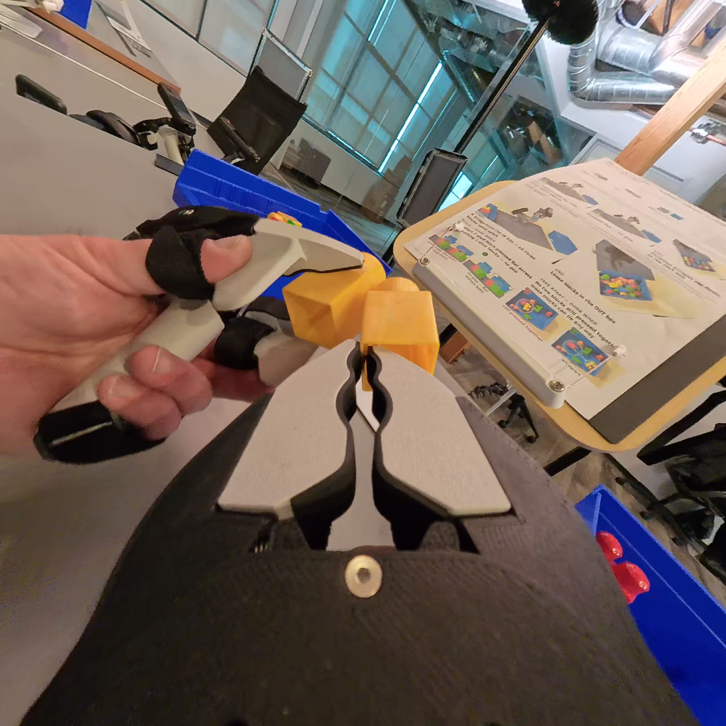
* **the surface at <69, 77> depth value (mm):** 869
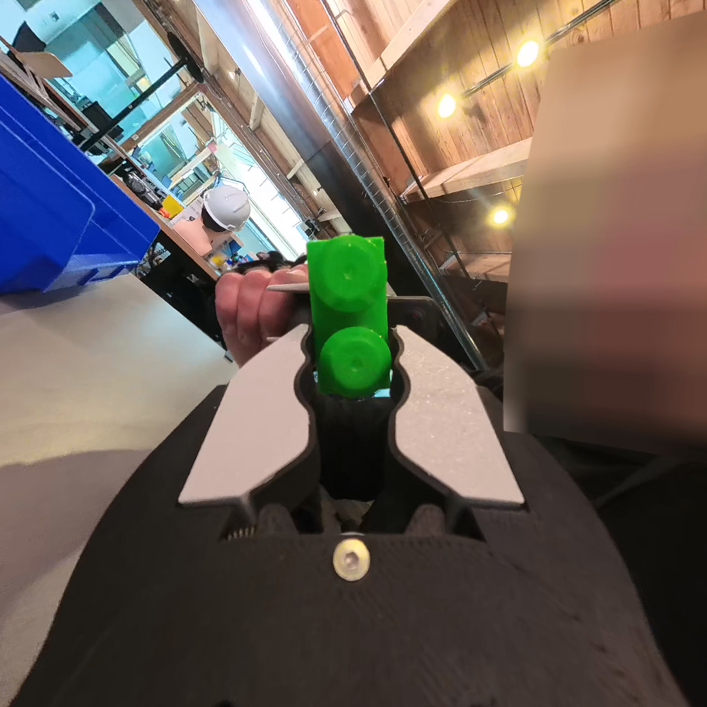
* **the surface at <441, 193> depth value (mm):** 3371
